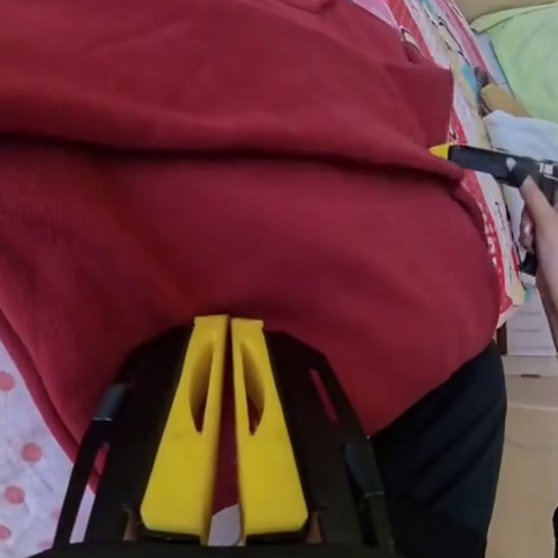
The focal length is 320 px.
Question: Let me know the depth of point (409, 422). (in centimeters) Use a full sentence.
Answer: Seen from the camera, point (409, 422) lies at a depth of 38.8 centimeters.

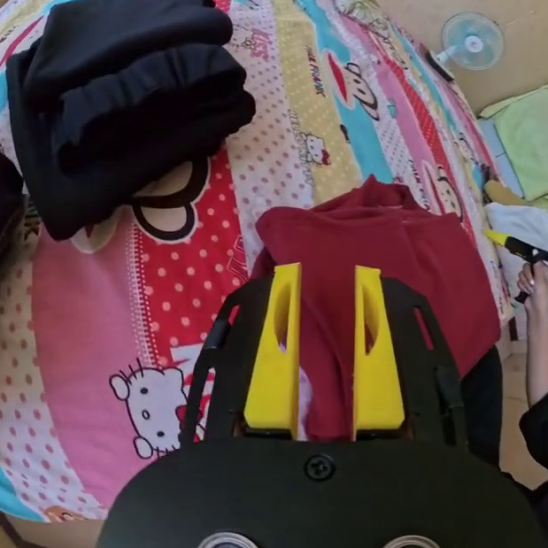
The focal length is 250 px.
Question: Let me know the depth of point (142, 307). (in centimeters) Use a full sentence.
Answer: Seen from the camera, point (142, 307) lies at a depth of 18.7 centimeters.

